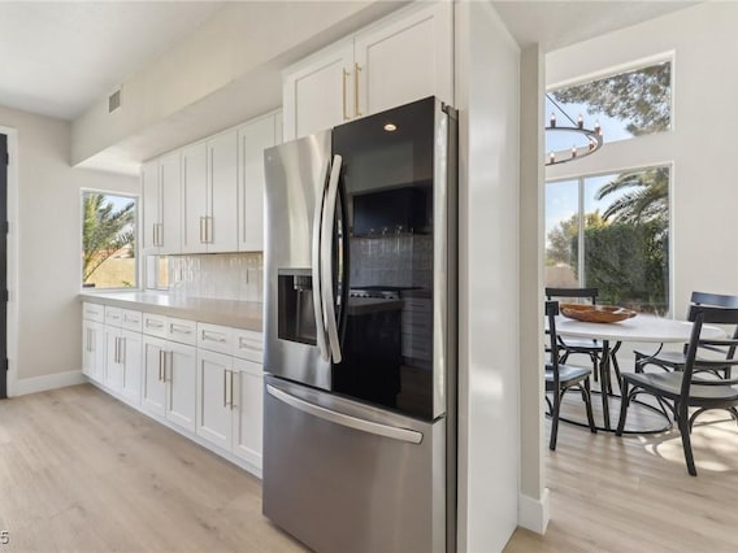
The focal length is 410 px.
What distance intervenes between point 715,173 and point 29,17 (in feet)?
19.3

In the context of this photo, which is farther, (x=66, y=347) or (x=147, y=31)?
(x=66, y=347)

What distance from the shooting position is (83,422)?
10.1 ft

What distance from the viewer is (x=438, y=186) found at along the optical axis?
1.38 metres

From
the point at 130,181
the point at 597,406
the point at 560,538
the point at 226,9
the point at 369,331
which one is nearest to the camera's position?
the point at 369,331

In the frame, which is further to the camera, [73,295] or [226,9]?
[73,295]

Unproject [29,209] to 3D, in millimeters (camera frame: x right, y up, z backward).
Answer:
(-3267, 642, -3763)

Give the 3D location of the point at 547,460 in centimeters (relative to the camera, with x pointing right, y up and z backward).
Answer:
(112, -116, -262)

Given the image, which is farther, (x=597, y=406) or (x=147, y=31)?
(x=597, y=406)

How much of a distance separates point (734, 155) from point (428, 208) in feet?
14.9

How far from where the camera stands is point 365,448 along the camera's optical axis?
5.00 ft

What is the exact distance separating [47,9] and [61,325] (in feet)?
9.68

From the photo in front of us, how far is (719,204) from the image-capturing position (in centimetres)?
428

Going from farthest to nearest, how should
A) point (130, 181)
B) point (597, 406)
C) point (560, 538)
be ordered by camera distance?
point (130, 181) → point (597, 406) → point (560, 538)

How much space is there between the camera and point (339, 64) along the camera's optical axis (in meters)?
1.85

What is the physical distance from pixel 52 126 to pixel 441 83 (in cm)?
425

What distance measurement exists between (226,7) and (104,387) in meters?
3.39

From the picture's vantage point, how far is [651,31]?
15.0ft

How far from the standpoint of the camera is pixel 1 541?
5.69ft

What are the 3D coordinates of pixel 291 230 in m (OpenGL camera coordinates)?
(-0.34, 0.20, -1.74)

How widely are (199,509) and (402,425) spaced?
1.29 meters

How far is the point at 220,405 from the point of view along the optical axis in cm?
244

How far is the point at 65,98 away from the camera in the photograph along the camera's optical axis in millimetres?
3474
